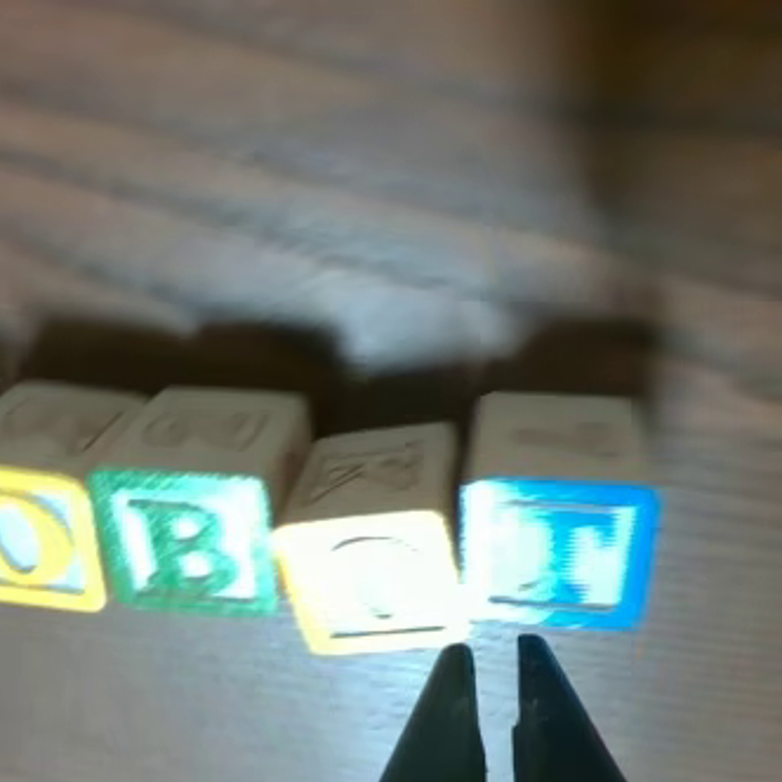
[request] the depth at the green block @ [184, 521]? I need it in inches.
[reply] 5.0 inches from the camera.
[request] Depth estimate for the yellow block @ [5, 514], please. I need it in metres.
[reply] I'd say 0.130 metres.
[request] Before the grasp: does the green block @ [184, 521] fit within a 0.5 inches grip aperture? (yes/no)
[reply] No
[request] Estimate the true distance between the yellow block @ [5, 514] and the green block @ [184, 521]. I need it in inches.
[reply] Estimated: 1.3 inches.
